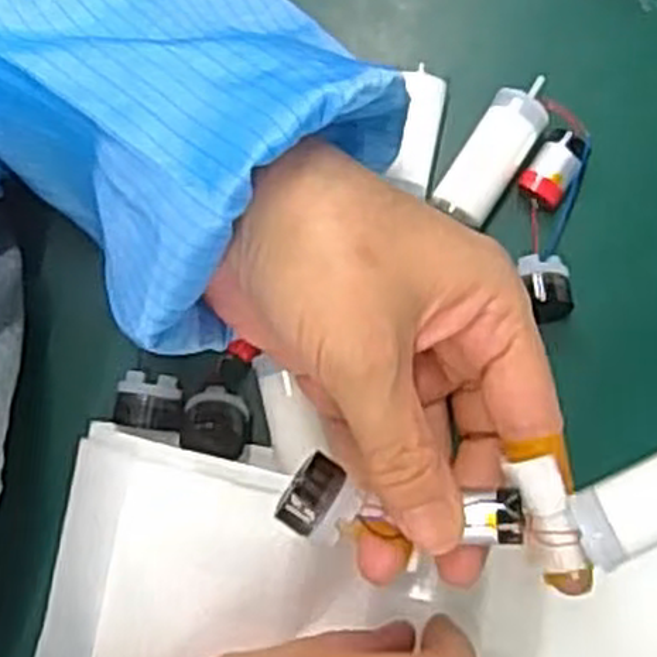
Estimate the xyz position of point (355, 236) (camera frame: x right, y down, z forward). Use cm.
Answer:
(0.7, -2.4, 25.5)

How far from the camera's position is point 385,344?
0.843 ft

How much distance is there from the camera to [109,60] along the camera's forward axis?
0.254m

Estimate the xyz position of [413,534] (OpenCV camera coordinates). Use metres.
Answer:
(0.023, 0.053, 0.277)

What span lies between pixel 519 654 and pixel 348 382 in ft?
0.450

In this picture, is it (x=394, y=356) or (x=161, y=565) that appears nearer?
(x=394, y=356)

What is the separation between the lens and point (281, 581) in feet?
1.105

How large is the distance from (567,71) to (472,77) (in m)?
0.036

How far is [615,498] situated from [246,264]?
4.50 inches

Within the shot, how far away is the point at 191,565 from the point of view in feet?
1.087

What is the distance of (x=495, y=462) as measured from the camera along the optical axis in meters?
0.307

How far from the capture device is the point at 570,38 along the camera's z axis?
36.2 centimetres

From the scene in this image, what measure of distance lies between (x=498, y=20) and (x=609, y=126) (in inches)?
2.29

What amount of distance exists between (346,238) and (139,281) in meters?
0.056

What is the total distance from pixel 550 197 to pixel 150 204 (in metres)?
0.157

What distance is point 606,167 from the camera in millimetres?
356

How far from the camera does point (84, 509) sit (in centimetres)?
33.7

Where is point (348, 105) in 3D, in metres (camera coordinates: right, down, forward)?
(0.005, -0.058, 0.255)

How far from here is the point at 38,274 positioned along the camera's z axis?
1.184 feet
